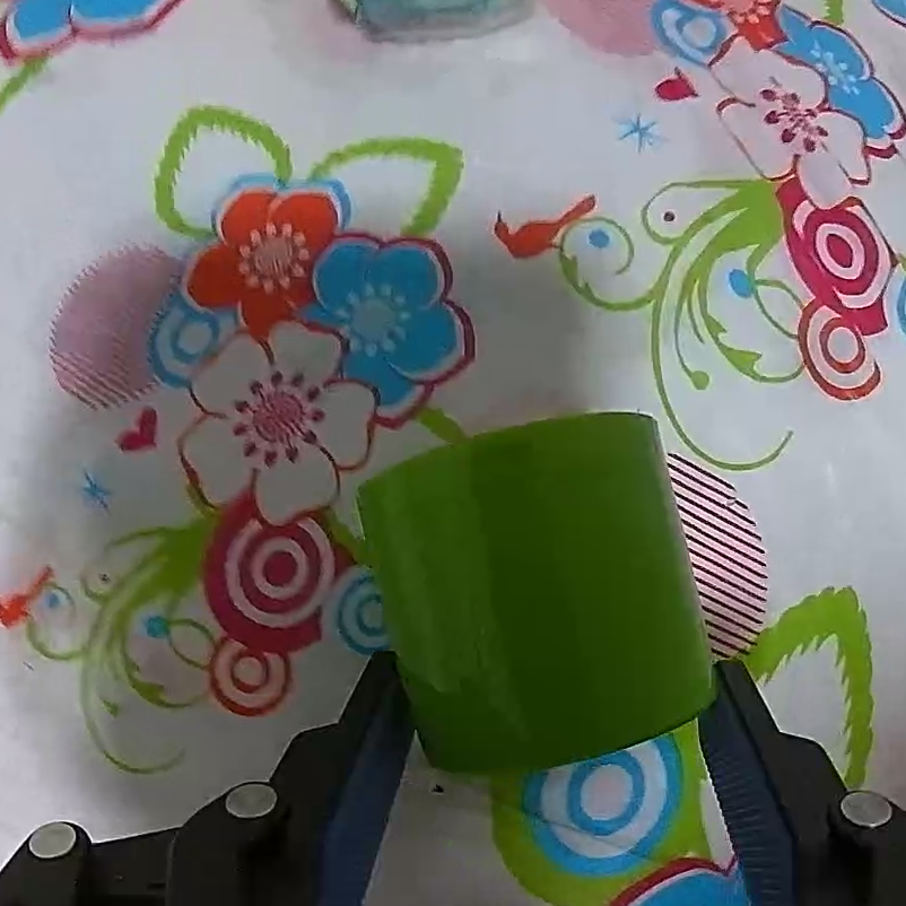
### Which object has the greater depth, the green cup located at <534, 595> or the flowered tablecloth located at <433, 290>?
That's the flowered tablecloth.

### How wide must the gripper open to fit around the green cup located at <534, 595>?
4.6cm, roughly.

